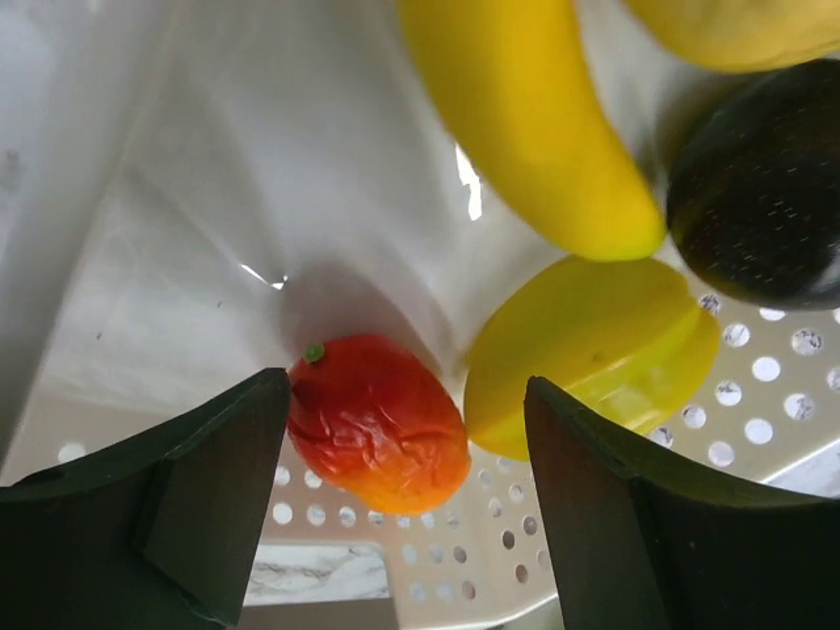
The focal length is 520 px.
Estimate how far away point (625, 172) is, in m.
0.128
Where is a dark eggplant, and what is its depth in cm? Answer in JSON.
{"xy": [754, 189], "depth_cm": 12.6}
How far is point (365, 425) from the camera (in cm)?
15.1
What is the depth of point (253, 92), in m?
0.121
